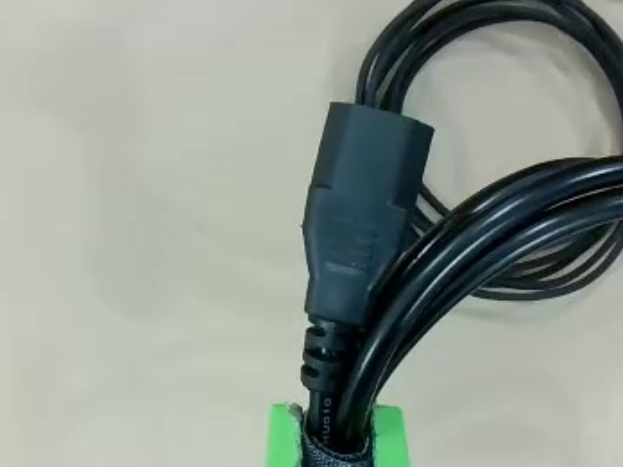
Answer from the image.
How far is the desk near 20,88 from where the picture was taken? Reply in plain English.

Depth: 30.4 cm.

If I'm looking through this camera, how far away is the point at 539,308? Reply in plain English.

Looks like 30.9 cm.

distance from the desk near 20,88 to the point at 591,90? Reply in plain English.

About 28.3 cm apart.

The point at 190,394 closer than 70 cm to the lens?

yes

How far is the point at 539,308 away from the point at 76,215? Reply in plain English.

It's about 23.5 cm.

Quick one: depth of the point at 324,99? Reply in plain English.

Maybe 29.9 cm.

